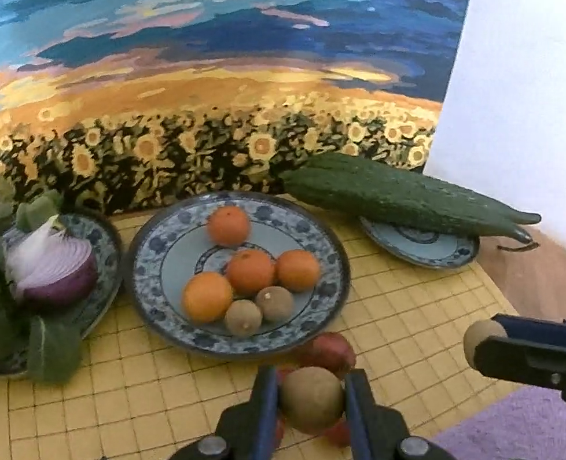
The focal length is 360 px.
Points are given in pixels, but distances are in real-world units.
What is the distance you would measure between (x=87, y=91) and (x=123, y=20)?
6.7 cm

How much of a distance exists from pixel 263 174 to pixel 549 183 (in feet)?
1.251

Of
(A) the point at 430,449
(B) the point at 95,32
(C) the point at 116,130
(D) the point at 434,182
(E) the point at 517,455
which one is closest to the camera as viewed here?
(A) the point at 430,449

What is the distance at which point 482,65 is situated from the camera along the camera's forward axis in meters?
0.353

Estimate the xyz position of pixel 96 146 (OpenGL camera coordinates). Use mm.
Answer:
(-168, 81, -285)

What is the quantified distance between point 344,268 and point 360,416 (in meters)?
0.196

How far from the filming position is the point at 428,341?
25.4 cm

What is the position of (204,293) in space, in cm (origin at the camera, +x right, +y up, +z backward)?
(-5.2, -4.0, -22.4)

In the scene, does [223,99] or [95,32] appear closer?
[95,32]

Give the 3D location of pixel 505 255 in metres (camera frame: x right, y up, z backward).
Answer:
(0.267, -0.022, -0.365)

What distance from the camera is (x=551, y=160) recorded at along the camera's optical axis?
0.366m

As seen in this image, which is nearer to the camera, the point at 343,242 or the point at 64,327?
the point at 64,327

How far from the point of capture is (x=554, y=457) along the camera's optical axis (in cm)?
16.7

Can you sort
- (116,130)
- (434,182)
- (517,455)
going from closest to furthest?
1. (517,455)
2. (116,130)
3. (434,182)

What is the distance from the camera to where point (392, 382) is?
22.4 cm

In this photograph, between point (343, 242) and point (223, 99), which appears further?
point (343, 242)

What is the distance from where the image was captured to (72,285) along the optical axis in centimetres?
20.0

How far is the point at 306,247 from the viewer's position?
1.010 feet

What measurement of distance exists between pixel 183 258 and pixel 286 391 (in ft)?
0.644

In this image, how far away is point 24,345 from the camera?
6.91 inches

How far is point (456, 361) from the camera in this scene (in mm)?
241

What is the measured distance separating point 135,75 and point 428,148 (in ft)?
1.124

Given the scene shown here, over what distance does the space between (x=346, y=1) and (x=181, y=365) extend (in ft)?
1.106
